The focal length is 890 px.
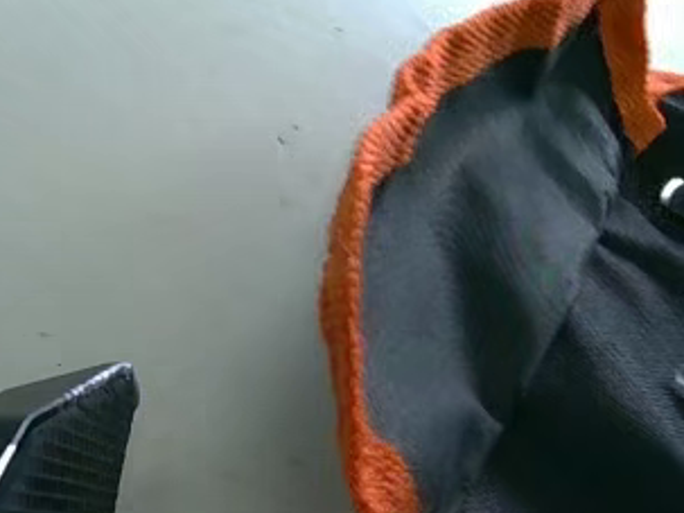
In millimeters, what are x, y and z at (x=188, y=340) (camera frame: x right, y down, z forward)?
(-22, 12, 126)

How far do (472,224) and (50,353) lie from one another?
0.066 meters

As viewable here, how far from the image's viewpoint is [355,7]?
209 mm

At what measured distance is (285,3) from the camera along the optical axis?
200 millimetres

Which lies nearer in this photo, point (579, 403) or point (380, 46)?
point (579, 403)

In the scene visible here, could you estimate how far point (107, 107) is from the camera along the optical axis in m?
0.157

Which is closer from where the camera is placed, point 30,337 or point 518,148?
point 30,337

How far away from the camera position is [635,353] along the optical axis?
0.506 feet

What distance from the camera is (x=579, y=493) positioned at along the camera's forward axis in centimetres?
12.8

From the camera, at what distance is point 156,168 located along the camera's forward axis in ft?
0.495

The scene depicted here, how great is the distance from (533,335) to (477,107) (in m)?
0.039

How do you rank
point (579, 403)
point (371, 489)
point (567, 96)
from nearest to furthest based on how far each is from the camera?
point (371, 489) → point (579, 403) → point (567, 96)

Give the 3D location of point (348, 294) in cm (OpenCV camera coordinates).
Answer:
(0.1, 0.5, 10.8)

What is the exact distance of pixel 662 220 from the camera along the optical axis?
0.619 ft

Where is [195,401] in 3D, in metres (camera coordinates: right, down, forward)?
(-0.020, 0.019, 0.118)

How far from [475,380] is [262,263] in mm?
40

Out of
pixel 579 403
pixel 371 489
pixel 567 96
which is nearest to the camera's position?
pixel 371 489

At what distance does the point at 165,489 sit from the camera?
0.106m

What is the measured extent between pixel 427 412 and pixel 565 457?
0.096ft

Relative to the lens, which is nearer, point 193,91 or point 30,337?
point 30,337

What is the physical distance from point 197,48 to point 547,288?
3.29 inches

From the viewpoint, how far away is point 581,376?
0.472 ft
